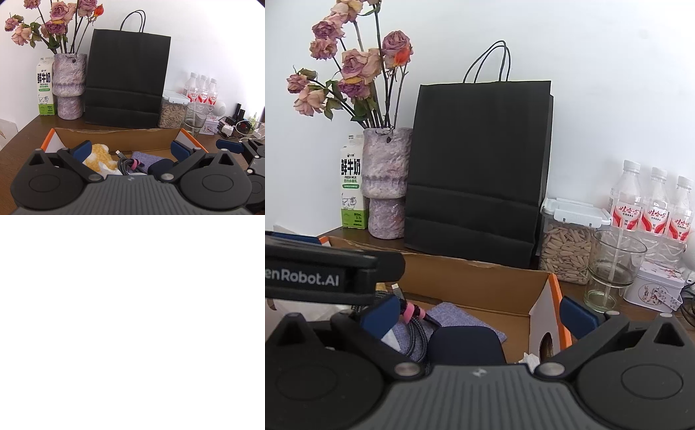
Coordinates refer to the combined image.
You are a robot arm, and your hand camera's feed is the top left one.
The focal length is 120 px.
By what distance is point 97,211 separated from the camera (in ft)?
0.116

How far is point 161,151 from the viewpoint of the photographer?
328 mm

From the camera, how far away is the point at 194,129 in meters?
0.408

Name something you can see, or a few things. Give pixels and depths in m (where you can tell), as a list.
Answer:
- fuzzy yellow plush (101, 155): 0.212 m
- braided grey cable (126, 163)
- seed jar (172, 114): 0.437 m
- woven lilac cloth (145, 159): 0.284 m
- matte black paper bag (126, 79): 0.385 m
- clear glass (195, 117)

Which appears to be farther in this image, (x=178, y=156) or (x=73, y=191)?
(x=178, y=156)

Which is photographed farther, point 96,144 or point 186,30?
point 186,30

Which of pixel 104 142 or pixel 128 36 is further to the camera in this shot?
pixel 128 36

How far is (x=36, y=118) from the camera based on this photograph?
0.384m

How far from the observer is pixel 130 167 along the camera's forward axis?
0.754 ft

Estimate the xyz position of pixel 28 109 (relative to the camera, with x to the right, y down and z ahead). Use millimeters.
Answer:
(-577, -6, 510)

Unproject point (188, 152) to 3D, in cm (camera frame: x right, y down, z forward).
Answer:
(5.1, 3.7, 9.8)

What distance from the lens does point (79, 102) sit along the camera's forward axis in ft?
1.430

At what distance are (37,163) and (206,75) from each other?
64.0 cm

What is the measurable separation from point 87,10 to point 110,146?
37.5cm

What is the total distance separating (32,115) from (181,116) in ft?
2.439

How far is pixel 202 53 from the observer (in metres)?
0.456

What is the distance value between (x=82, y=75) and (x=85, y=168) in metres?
0.391

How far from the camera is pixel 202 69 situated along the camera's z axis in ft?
1.586
